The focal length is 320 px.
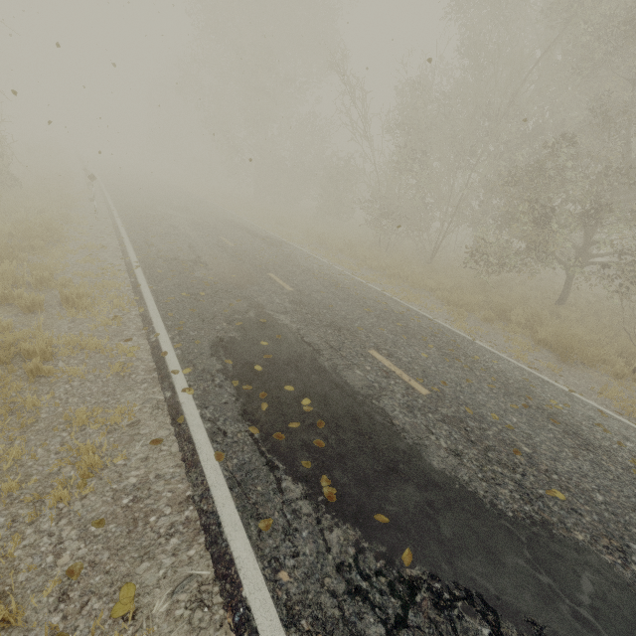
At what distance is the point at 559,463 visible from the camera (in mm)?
4477

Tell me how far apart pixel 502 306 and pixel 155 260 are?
1145cm

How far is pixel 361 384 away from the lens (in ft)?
17.8

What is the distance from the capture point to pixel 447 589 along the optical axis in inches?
110

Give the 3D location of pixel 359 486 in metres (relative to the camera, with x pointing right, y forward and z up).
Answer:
(0.47, 3.60, -1.91)

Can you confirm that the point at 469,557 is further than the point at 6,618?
Yes

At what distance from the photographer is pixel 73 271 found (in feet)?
27.2

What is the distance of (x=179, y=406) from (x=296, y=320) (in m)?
3.47

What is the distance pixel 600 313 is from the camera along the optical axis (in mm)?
13820

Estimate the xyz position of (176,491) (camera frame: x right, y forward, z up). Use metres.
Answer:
(-1.50, 3.37, -1.84)

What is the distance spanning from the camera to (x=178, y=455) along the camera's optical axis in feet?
12.3

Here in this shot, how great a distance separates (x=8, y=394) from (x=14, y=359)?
4.60 ft

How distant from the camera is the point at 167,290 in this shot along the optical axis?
7789 millimetres

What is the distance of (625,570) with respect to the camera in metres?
3.19

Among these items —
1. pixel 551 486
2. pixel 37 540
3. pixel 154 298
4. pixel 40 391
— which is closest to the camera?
pixel 37 540

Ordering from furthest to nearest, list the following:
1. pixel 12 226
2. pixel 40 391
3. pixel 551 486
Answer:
pixel 12 226 > pixel 40 391 > pixel 551 486

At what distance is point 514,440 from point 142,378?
18.8 feet

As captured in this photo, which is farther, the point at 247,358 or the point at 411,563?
the point at 247,358

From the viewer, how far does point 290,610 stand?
2.52 meters

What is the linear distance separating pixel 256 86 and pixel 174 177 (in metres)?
24.7

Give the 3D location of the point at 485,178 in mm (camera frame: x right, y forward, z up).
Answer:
(7199, 13672, 6003)

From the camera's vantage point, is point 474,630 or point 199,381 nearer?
point 474,630

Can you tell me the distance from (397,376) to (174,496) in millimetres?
3960
